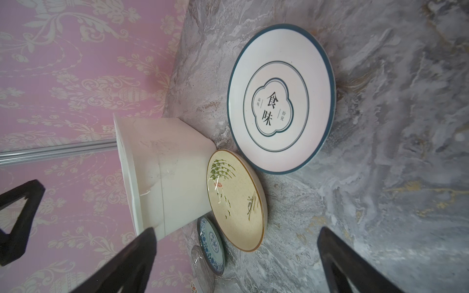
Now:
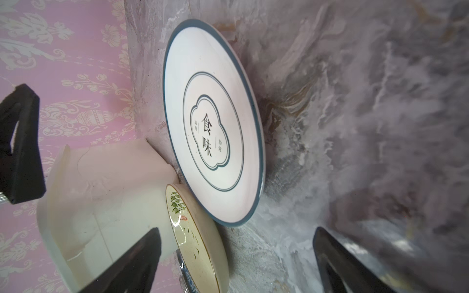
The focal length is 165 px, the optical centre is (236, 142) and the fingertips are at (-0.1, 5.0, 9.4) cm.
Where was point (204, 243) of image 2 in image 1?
[257, 190]
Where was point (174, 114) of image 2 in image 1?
[235, 93]
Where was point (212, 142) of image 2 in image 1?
[274, 113]
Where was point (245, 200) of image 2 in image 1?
[301, 154]
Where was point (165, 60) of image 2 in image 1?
[242, 49]
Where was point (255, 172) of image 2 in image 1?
[321, 128]
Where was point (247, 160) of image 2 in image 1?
[310, 124]
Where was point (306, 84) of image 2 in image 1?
[368, 72]
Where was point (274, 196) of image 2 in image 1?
[326, 150]
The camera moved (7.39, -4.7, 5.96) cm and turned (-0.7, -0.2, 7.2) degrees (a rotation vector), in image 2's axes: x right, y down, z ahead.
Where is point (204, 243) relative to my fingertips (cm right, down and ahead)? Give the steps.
Same point in image 1: (257, 190)
Lens distortion: small
Without the rotation = (257, 190) rotated by (0.7, 0.2, -7.2) degrees = (263, 185)
Disparity in x = 263 - 204 = 59 px
Pixels from centre = 263 - 236 = 27 px
Depth = (focal length · move right - pixels from centre · move ahead) / disparity = (165 · 7.39 - 27 · 5.96) / 59 = (1219.35 - 160.92) / 59 = 1058.43 / 59 = 17.9 cm
Right of the camera ≈ -3.4 cm
Down from the camera ≈ 10.2 cm
Offset = (right, down, depth) - fingertips = (-3.4, 10.2, 17.9) - (-0.1, 5.0, 9.4) = (-3.3, 5.2, 8.5) cm
If I closed now, would that point be between the fingertips? no
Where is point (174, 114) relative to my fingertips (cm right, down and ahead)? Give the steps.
Same point in image 1: (235, 93)
Lens distortion: small
Without the rotation = (235, 93) rotated by (0.7, 0.2, -7.2) degrees = (229, 91)
Disparity in x = 229 - 174 = 55 px
Pixels from centre = 229 - 236 = -7 px
Depth = (focal length · move right - pixels from centre · move ahead) / disparity = (165 · 7.39 - (-7) · 5.96) / 55 = (1219.35 - (-41.72)) / 55 = 1261.07 / 55 = 22.9 cm
Right of the camera ≈ -8.6 cm
Down from the camera ≈ -3.7 cm
Offset = (right, down, depth) - fingertips = (-8.6, -3.7, 22.9) - (-0.1, 5.0, 9.4) = (-8.5, -8.7, 13.5) cm
If I closed now, would that point be between the fingertips? no
